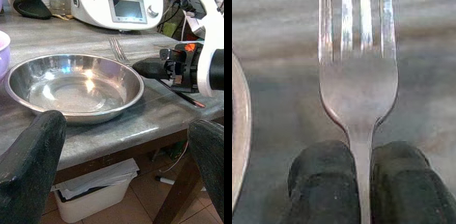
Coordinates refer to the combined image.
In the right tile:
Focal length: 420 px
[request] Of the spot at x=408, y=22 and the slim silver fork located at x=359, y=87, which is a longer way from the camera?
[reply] spot at x=408, y=22
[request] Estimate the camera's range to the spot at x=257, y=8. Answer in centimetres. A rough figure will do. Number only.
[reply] 19
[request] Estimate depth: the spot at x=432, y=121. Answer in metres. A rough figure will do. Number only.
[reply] 0.12
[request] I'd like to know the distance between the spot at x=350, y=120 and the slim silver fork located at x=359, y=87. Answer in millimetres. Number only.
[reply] 12
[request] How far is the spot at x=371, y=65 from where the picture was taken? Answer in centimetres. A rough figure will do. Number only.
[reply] 13
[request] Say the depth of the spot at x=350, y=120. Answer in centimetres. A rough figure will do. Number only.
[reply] 12
